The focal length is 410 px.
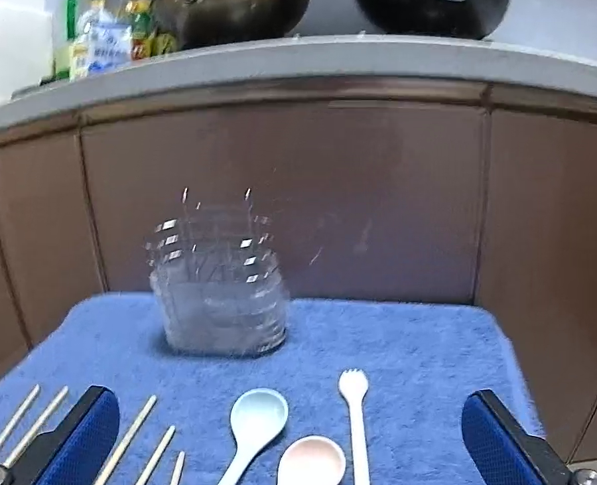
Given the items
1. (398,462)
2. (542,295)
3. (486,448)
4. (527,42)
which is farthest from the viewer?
(527,42)

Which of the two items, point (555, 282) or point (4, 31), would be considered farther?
point (4, 31)

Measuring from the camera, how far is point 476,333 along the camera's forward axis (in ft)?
1.454

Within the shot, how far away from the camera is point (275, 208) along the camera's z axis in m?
0.523

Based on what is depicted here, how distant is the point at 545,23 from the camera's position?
81.3 centimetres

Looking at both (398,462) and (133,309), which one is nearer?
(398,462)

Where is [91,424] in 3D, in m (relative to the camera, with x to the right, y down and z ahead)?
(-0.052, 0.045, 0.085)

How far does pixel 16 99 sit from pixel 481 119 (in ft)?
2.229

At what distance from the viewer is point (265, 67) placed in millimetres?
454

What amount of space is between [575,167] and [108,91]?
627mm

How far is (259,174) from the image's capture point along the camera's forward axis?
0.510m

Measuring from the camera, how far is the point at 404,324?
0.474 metres

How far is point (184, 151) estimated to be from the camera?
514mm

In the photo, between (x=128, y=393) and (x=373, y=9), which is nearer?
(x=128, y=393)

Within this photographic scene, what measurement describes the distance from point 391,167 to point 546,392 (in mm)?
452

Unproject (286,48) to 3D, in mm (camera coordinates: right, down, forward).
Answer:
(-13, -228, 442)

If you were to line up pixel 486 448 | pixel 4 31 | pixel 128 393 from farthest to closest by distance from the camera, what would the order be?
pixel 4 31 > pixel 128 393 > pixel 486 448

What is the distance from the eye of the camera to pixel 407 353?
0.419 m

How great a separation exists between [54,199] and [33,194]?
0.164 feet

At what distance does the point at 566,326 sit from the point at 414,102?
1.292 ft

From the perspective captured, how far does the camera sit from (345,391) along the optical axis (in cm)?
36.6

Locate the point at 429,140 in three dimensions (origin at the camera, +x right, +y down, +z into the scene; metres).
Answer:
(0.156, -0.123, 0.463)

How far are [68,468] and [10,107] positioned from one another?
0.672 m
